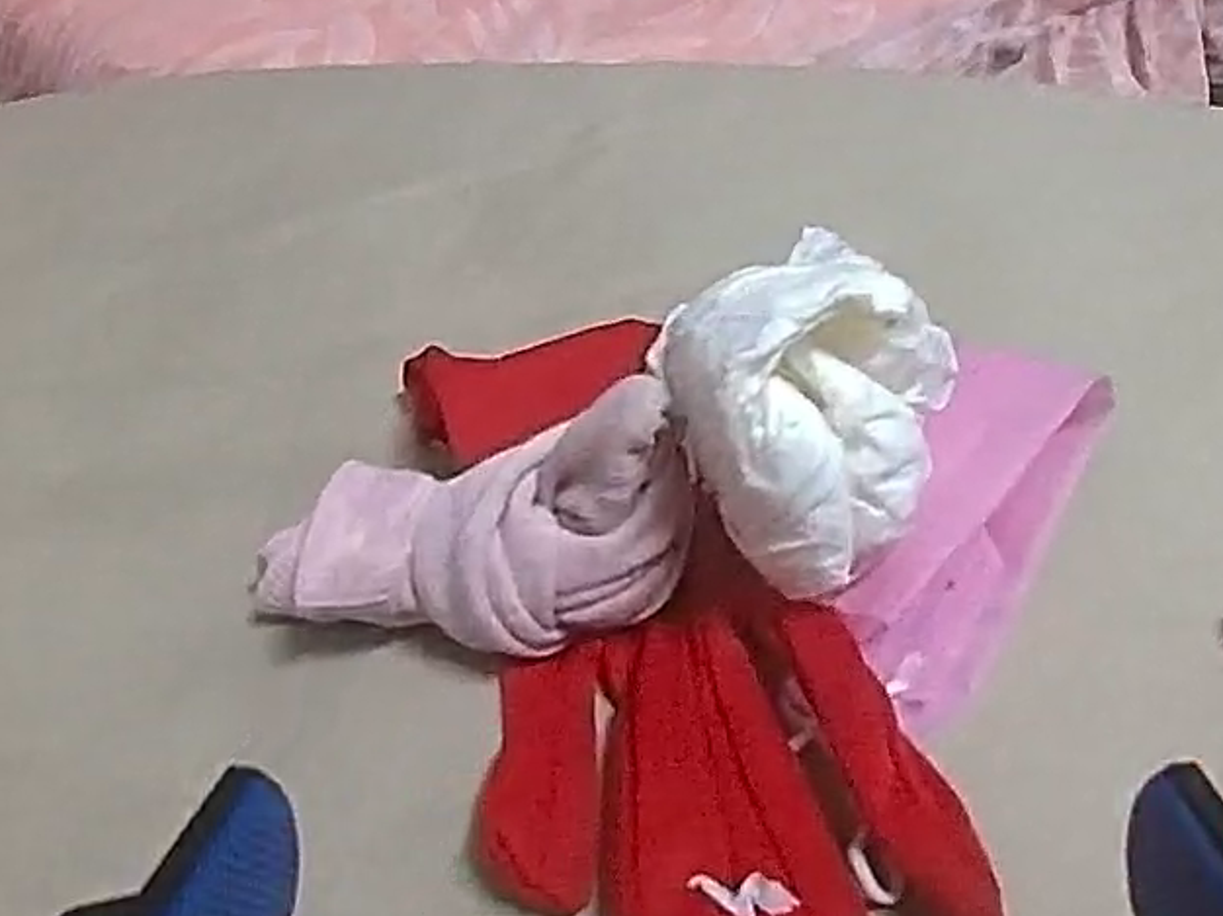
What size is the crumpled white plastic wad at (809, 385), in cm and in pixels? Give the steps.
Physical size ≈ 5.2 cm
Endpoints: (742, 269), (896, 534)
Apparent size = √((896 − 742)² + (534 − 269)²) = 306 px
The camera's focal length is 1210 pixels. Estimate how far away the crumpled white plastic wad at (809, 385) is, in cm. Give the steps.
Depth = focal length × physical size ÷ apparent size = 1210 × 5.2 ÷ 306 = 20.6 cm
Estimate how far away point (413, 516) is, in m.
0.220
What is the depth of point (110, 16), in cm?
66.5
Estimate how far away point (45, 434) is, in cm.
27.3
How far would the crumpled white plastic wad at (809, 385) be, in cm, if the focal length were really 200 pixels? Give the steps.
Depth = focal length × physical size ÷ apparent size = 200 × 5.2 ÷ 306 = 3.4 cm
